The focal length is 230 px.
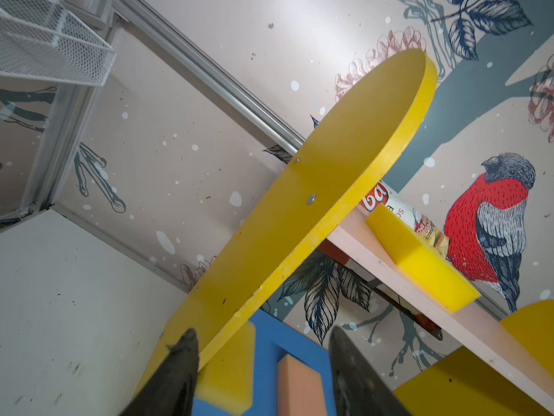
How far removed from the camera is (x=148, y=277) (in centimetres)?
51.0

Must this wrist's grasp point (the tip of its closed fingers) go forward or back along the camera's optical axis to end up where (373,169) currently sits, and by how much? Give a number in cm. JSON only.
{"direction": "forward", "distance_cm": 5.6}

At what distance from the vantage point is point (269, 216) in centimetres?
27.3

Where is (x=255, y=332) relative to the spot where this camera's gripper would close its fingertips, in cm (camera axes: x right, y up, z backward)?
(-2.9, -13.6, -28.0)

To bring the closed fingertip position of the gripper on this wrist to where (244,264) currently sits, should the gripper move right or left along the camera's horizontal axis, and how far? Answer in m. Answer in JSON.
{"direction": "left", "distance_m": 0.029}

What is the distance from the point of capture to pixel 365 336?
0.676 m

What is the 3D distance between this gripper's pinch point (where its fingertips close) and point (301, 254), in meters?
0.084

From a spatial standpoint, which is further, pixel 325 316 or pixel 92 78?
pixel 325 316

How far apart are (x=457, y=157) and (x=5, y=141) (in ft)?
2.736

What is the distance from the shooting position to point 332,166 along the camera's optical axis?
19.8cm

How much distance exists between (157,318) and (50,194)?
35.6 centimetres

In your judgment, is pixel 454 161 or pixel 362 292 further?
pixel 362 292

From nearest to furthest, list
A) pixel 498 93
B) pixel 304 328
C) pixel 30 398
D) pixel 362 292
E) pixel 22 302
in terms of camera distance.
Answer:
1. pixel 30 398
2. pixel 22 302
3. pixel 498 93
4. pixel 362 292
5. pixel 304 328

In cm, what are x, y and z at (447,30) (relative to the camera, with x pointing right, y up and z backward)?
(29.4, 28.8, -41.9)

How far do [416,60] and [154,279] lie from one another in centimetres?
57.3

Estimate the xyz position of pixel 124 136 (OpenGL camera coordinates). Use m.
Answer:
(-0.318, 0.139, -0.463)

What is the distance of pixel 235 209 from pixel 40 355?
375 millimetres

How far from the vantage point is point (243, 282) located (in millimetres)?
224

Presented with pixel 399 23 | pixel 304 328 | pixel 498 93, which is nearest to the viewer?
pixel 399 23

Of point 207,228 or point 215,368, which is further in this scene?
point 207,228

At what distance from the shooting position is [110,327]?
1.287 feet

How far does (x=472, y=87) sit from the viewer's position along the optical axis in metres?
0.453

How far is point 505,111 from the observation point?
469mm

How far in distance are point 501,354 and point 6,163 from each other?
72.7 cm

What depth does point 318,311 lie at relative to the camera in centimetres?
64.4

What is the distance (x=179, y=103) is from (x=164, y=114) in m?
0.038

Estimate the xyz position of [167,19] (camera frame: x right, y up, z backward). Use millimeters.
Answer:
(-190, 304, -385)
